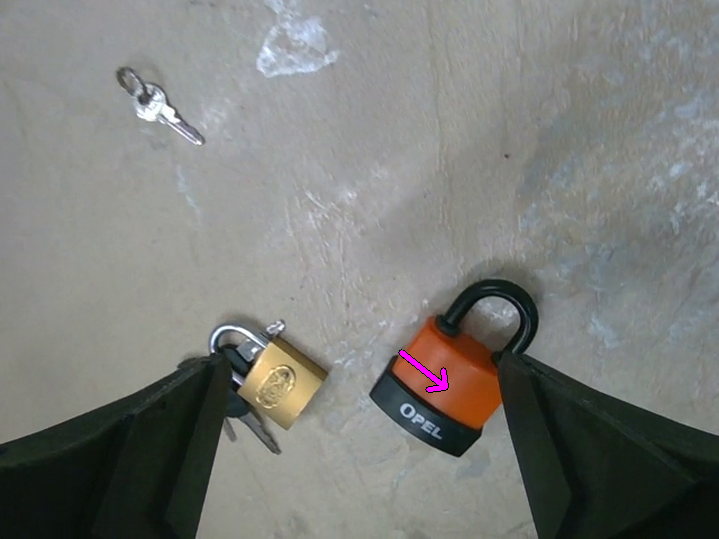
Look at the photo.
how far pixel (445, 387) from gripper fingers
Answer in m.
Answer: It measures 0.052 m.
